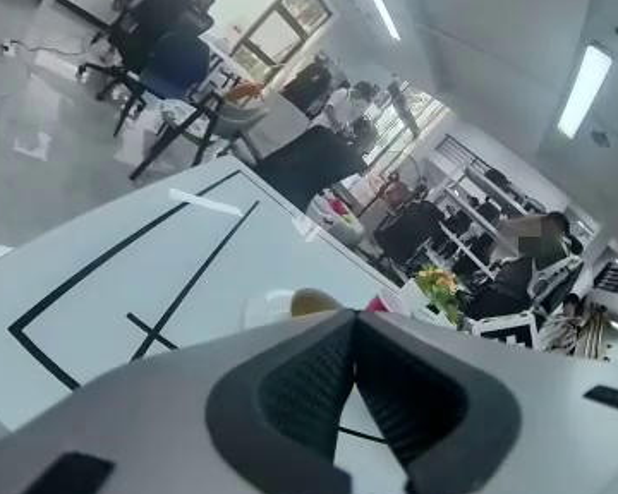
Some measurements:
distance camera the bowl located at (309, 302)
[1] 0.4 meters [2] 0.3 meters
[2]
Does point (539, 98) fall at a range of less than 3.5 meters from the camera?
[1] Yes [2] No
[1]
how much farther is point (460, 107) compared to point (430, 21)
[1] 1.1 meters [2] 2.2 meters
[1]
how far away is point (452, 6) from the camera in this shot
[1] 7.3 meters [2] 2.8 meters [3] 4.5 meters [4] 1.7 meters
[4]
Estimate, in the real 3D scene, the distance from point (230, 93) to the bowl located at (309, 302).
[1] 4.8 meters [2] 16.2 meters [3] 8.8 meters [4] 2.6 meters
[4]
